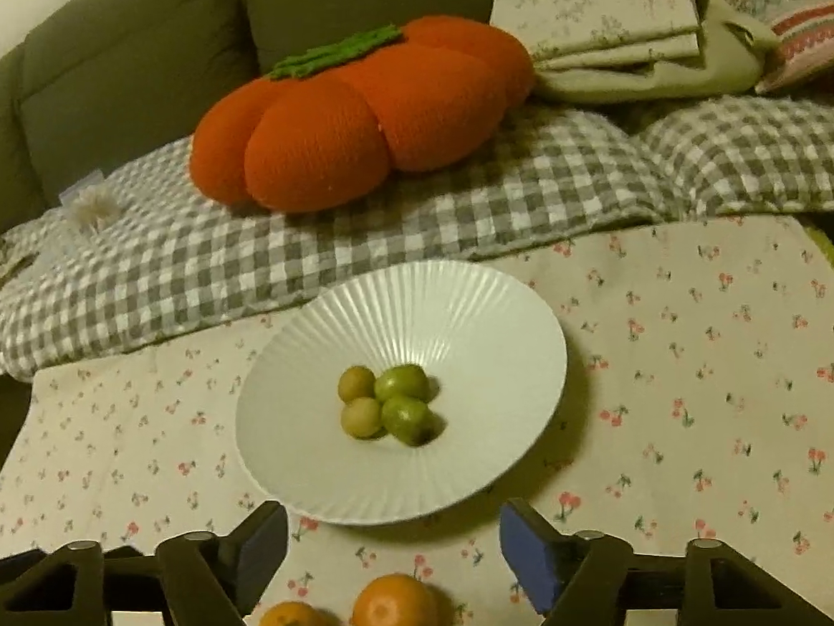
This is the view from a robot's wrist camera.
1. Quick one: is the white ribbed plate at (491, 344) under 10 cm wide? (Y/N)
N.
